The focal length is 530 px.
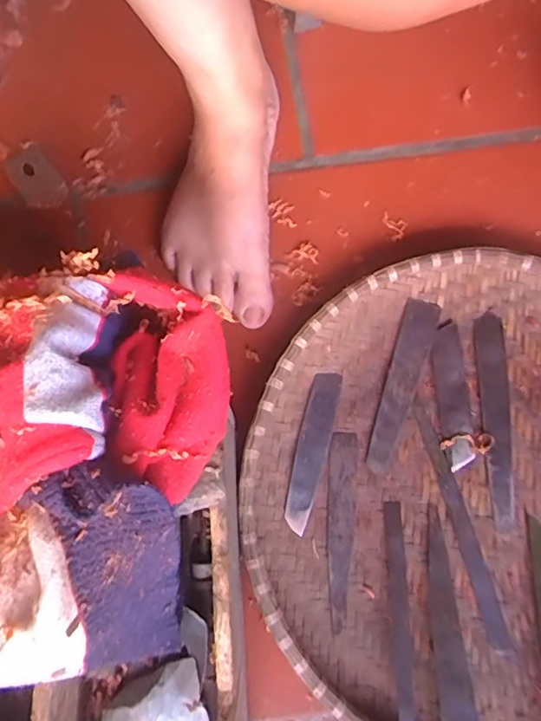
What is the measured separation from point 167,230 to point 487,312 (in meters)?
0.25

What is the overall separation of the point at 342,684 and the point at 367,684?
0.02 meters

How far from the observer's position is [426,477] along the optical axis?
1.215ft

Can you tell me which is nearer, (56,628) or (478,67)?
(56,628)

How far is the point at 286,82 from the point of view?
44.2 cm

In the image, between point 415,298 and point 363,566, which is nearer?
point 363,566

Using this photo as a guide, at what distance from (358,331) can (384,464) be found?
98mm

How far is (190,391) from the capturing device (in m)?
0.24

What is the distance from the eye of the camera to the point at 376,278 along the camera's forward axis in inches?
14.89

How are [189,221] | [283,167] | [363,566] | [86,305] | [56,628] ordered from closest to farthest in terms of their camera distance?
1. [56,628]
2. [86,305]
3. [363,566]
4. [189,221]
5. [283,167]

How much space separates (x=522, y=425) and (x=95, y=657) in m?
0.30

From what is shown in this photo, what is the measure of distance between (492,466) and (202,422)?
234 millimetres

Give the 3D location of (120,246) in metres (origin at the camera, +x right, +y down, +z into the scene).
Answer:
(-0.119, -0.090, 0.417)

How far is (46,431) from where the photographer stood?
0.674ft

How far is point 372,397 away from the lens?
0.39m

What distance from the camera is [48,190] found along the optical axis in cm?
42.2

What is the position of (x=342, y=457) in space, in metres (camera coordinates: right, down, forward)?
(0.051, 0.069, 0.376)

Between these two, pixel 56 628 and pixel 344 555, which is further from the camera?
pixel 344 555

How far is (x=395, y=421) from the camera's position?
37.7 centimetres

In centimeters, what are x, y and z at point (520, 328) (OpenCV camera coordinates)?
(18.8, -2.4, 39.5)

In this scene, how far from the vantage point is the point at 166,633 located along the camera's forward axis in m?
0.27

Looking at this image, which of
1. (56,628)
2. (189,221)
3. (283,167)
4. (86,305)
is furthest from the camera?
(283,167)

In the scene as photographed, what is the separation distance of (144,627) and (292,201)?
318 mm
